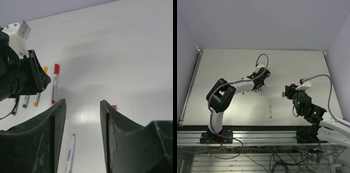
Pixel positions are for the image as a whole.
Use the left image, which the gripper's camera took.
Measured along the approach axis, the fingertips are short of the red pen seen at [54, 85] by 201 millimetres.
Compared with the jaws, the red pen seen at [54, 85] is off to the left.
